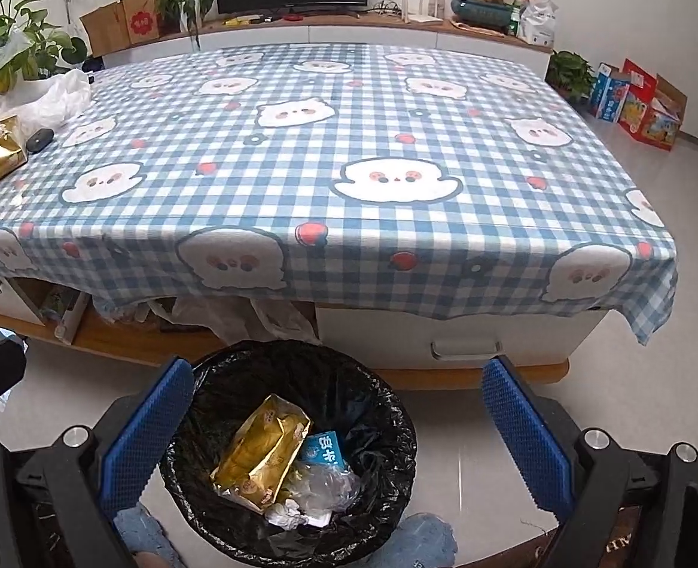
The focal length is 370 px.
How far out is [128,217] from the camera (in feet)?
1.02

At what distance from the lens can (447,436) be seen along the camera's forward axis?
63.9 centimetres

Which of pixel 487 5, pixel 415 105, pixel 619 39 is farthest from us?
pixel 619 39

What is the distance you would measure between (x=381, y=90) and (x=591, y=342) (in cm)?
74.1

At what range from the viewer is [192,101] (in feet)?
1.58

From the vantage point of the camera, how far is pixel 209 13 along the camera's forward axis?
1.37m

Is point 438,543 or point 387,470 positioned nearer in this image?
point 387,470

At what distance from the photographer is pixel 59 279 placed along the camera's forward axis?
1.175 ft

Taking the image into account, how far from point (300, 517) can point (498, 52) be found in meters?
1.82

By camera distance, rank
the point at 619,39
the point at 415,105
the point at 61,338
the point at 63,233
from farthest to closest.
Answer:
the point at 619,39
the point at 61,338
the point at 415,105
the point at 63,233

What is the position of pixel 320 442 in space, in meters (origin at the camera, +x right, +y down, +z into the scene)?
(-0.045, 0.257, 0.557)

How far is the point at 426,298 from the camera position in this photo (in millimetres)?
346

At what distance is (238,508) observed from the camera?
0.41 metres

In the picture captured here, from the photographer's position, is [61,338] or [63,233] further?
[61,338]

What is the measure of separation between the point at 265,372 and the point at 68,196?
1.124ft

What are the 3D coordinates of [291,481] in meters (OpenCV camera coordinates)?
(-0.082, 0.292, 0.483)

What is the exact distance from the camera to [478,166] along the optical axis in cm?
37.0

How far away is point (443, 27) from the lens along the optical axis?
4.285ft

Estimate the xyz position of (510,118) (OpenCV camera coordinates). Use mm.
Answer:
(236, -236, 458)

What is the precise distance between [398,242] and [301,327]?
0.22 m

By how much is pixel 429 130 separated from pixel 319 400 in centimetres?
40.3

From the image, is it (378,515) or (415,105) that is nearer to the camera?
(378,515)

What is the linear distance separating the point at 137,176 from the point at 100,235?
91mm
